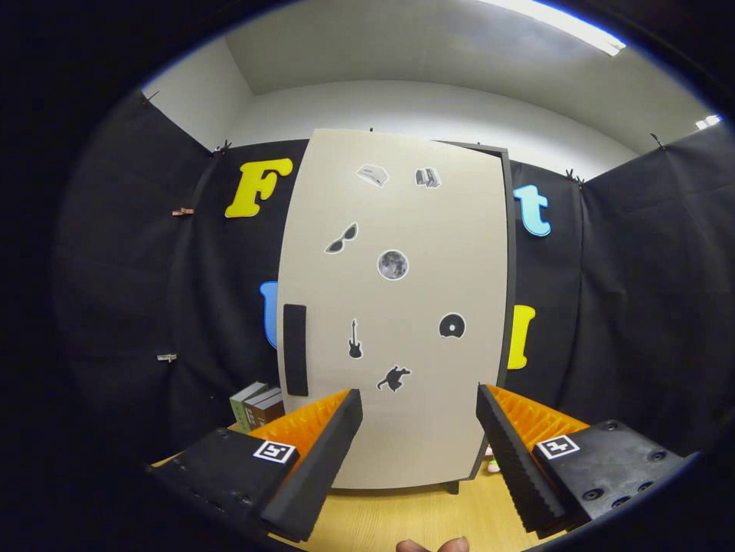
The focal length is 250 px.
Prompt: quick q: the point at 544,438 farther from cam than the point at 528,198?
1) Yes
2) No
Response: 2) No

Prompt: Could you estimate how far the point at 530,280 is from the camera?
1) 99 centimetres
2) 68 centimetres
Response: 1) 99 centimetres

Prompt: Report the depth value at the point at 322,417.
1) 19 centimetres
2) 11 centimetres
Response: 2) 11 centimetres

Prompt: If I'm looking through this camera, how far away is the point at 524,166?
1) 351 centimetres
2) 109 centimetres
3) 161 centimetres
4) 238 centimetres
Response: 2) 109 centimetres

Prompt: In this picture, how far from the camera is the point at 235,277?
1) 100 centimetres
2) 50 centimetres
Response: 1) 100 centimetres

